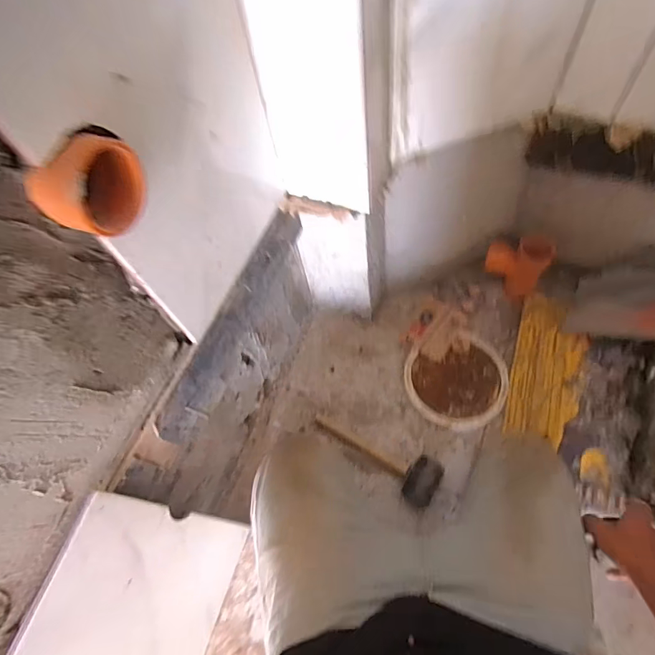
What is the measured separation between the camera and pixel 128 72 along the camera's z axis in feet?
1.087

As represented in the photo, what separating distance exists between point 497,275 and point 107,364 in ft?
2.531

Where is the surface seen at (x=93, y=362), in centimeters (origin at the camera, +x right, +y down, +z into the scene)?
(-21.4, 3.3, 42.0)

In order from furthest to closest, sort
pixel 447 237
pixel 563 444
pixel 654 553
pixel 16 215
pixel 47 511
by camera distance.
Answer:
pixel 447 237
pixel 563 444
pixel 654 553
pixel 47 511
pixel 16 215

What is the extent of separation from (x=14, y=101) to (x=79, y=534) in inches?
14.69

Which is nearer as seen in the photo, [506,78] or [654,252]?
[506,78]

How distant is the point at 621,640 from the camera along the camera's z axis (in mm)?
651

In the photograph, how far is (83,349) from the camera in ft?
1.327

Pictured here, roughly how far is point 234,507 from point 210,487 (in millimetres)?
102

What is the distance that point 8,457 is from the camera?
36.9 centimetres

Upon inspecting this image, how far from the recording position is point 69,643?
1.451 ft

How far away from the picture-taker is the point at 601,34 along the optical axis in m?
0.546

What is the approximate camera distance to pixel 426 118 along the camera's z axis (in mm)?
588

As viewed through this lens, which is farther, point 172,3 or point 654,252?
point 654,252

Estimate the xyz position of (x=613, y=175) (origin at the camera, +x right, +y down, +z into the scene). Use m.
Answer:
(0.471, -0.248, 0.710)

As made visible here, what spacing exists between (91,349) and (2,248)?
0.401ft

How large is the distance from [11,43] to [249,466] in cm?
73.2

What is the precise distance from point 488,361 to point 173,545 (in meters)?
0.635

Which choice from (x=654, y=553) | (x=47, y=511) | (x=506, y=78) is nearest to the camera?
(x=47, y=511)

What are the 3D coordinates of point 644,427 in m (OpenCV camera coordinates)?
(0.565, 0.179, 0.754)

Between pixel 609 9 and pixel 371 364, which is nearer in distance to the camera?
pixel 609 9

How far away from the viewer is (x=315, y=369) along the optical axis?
908mm

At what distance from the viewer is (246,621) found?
0.725 metres
